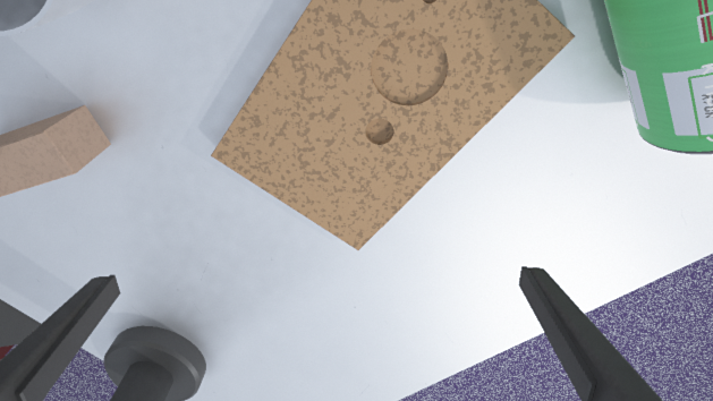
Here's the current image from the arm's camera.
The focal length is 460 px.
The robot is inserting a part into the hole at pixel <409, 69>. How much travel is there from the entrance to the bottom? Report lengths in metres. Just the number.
0.003
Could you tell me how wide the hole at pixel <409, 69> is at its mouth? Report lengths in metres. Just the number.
0.043
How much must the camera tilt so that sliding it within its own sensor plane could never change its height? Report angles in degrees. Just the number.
33
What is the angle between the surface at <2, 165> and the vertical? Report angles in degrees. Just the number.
90
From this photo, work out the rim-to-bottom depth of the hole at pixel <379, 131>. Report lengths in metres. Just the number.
0.005
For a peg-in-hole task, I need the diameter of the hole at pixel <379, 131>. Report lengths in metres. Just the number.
0.017
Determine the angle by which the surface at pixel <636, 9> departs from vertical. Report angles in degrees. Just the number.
27
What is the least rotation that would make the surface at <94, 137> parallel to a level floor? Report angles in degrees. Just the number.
90
